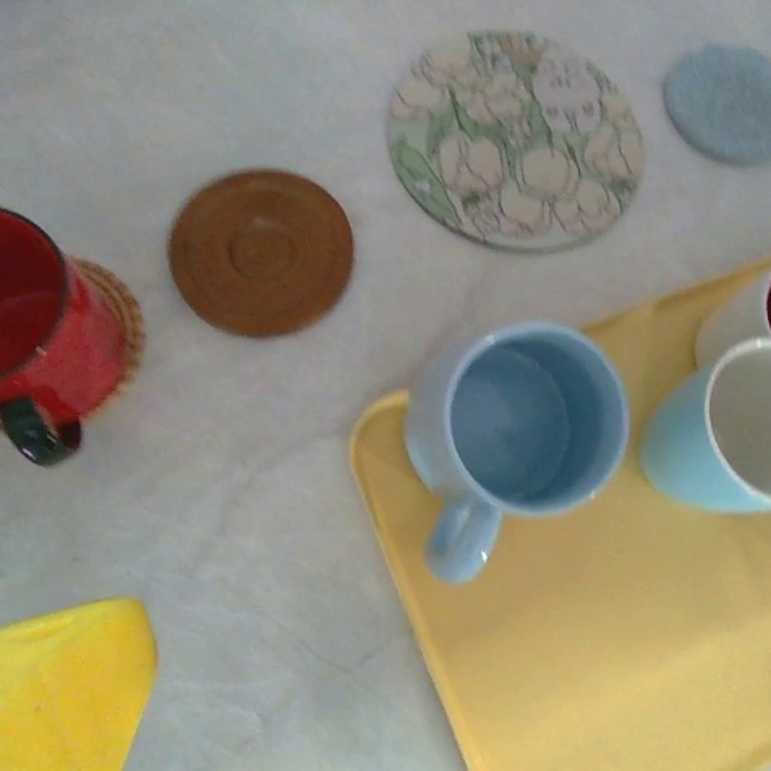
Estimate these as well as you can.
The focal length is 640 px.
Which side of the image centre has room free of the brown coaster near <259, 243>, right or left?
right
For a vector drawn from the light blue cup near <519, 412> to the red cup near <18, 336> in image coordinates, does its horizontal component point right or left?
left
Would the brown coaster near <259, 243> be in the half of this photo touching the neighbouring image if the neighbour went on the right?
no
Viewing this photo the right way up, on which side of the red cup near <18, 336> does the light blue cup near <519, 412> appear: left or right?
right
